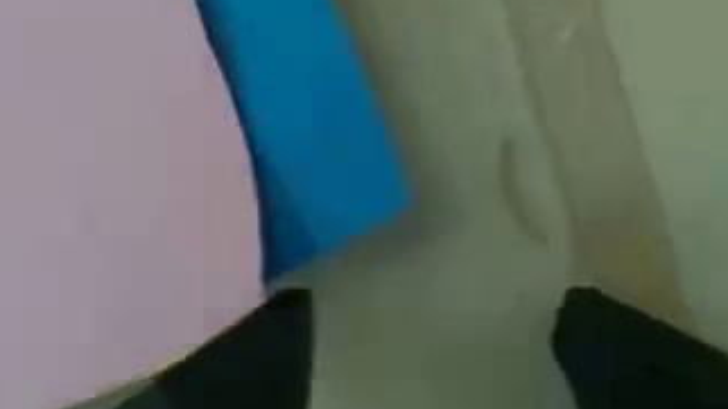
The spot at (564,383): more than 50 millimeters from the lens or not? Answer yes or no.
yes

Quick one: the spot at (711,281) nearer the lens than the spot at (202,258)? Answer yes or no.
yes

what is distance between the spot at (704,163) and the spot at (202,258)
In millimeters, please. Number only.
75

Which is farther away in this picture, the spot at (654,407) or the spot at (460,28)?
spot at (460,28)

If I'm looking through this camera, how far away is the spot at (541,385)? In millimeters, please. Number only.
100

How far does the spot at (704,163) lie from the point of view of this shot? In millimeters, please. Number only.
95

